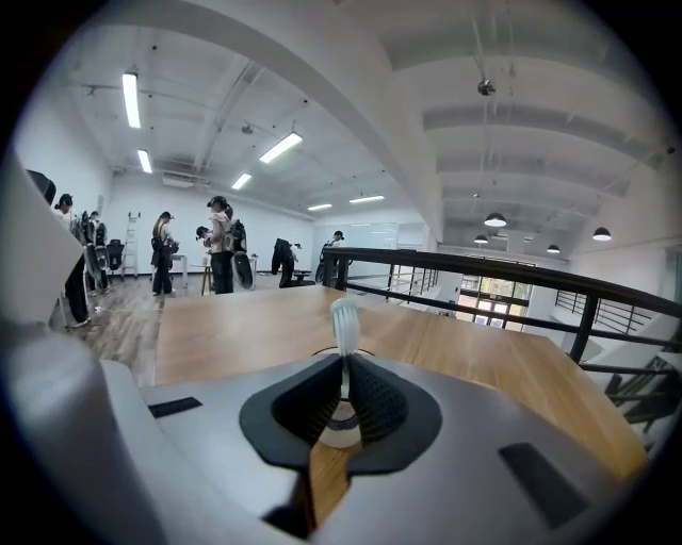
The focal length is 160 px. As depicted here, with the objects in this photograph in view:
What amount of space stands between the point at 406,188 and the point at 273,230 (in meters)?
6.00

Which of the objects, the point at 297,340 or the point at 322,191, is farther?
the point at 322,191

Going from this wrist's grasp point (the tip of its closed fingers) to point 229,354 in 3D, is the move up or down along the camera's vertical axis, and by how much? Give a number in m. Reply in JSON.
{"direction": "down", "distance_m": 0.108}

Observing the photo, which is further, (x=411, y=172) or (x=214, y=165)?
(x=214, y=165)

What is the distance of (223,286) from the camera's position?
1.92 meters

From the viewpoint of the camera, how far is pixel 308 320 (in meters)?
0.51

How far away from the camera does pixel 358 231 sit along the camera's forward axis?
667.0cm

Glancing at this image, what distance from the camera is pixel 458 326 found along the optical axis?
0.55 metres

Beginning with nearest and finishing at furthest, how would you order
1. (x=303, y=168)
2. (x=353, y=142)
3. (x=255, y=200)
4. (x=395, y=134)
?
(x=395, y=134), (x=353, y=142), (x=303, y=168), (x=255, y=200)

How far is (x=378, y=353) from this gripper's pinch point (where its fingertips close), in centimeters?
29.4

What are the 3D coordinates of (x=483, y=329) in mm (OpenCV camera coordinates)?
(566, 221, 518)

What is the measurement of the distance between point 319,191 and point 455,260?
699.1 cm

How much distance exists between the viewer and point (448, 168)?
3.51 metres

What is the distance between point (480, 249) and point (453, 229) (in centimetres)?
141.5

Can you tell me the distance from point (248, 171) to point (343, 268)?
6092 mm

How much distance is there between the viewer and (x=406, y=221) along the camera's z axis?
5.83 m

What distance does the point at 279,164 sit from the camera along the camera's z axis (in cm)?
441.5

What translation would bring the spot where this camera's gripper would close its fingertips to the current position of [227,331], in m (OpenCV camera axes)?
(-0.292, 0.092, 0.243)

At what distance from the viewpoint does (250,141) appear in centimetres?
312.1

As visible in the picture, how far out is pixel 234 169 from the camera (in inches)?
171.93

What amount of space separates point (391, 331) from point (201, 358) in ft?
1.63

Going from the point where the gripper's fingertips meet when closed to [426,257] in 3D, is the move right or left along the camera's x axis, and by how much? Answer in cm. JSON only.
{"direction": "right", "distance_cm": 43.2}

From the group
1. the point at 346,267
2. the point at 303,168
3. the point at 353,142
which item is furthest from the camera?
the point at 303,168

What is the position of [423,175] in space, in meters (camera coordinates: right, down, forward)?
(1.677, -2.118, 2.889)

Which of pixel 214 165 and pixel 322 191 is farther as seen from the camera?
pixel 322 191

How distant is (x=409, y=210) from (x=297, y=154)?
4.38 metres

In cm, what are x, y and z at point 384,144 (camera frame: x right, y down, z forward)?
(43.0, -140.9, 142.7)
